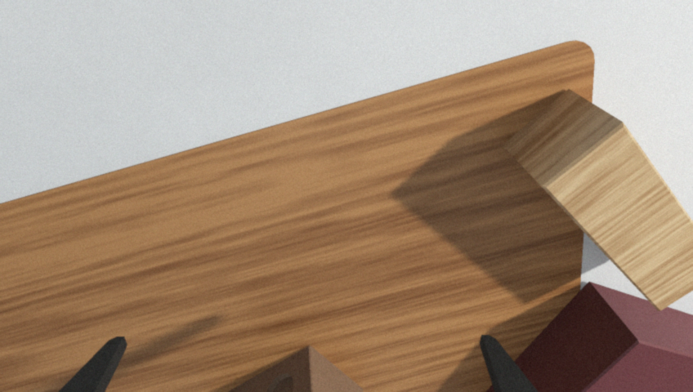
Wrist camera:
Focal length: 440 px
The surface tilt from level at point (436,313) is 0°.
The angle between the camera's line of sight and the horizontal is 57°.
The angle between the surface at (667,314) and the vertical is 0°.
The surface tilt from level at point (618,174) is 0°.
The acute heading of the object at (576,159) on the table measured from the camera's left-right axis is 44°.
